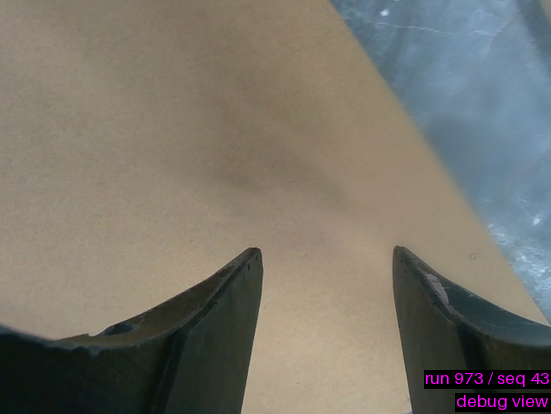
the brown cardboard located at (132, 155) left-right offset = left 9.0 centimetres
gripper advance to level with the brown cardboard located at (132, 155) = 4.8 centimetres
